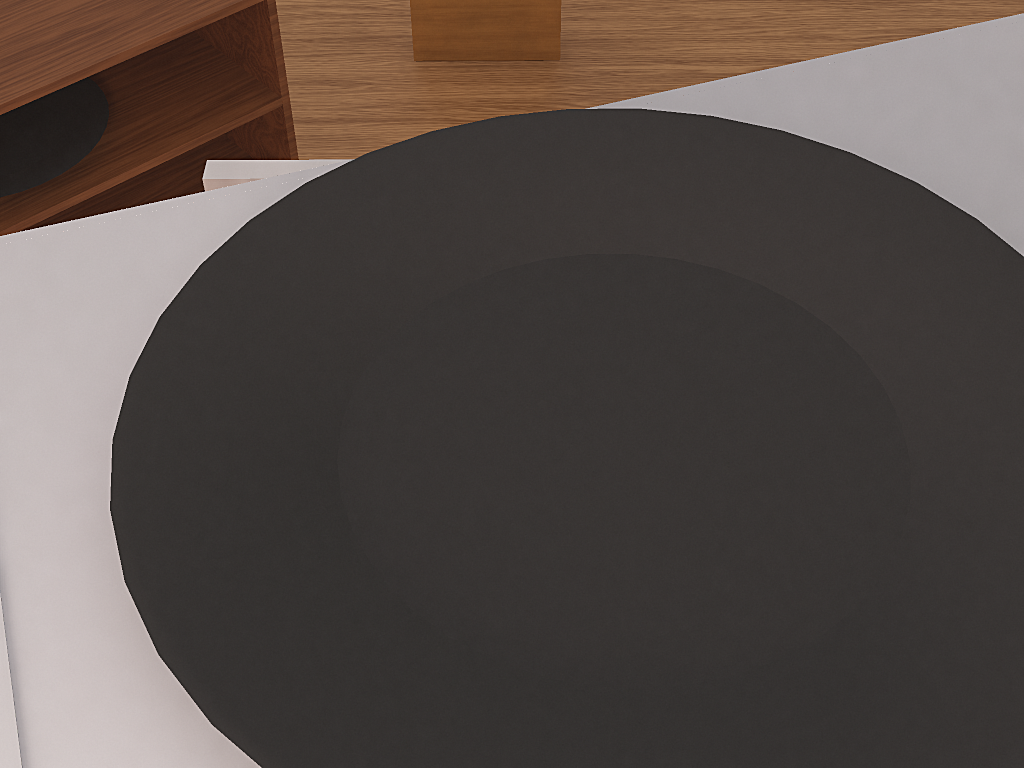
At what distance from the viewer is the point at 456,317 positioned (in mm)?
379

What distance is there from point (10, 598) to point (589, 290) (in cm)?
16.7

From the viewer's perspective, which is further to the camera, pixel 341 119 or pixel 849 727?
pixel 341 119

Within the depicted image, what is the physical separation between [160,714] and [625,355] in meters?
0.146

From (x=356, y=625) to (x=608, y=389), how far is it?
9.4cm

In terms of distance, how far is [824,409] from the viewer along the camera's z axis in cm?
35.5

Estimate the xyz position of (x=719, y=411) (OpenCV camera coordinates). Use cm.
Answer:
(5.2, 0.7, 35.5)

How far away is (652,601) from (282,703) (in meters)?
0.084

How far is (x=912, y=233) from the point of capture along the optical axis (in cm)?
38.6

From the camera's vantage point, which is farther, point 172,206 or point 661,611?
point 172,206

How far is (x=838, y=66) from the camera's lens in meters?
0.465

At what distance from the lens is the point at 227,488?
329 millimetres

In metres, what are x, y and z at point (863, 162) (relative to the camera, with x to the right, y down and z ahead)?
(0.100, -0.063, 0.404)

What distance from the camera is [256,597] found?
30.8 cm

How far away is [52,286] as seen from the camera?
395 millimetres

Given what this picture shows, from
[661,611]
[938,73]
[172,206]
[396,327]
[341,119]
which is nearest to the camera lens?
[661,611]

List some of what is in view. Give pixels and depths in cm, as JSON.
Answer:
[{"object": "plate", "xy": [590, 460], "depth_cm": 34.4}]

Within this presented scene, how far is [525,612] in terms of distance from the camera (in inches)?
12.35
